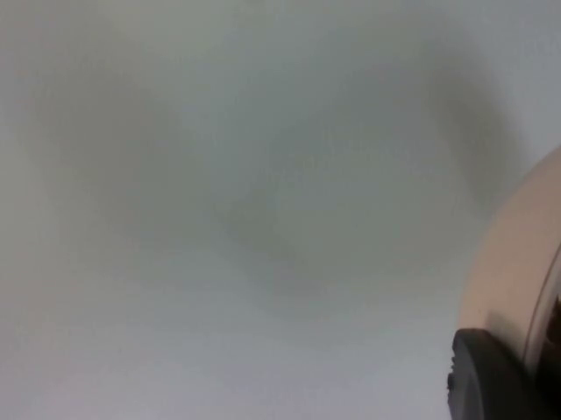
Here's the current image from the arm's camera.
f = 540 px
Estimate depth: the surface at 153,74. Approximately 26.6 cm.
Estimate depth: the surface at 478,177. Approximately 27.3 cm.
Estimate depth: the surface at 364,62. Approximately 26.8 cm.
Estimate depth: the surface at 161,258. Approximately 27.0 cm.
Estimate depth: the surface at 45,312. Approximately 27.0 cm.
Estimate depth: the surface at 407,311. Approximately 27.6 cm.
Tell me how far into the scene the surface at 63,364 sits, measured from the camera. Approximately 27.1 cm.
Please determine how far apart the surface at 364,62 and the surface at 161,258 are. Approximately 14.1 cm.
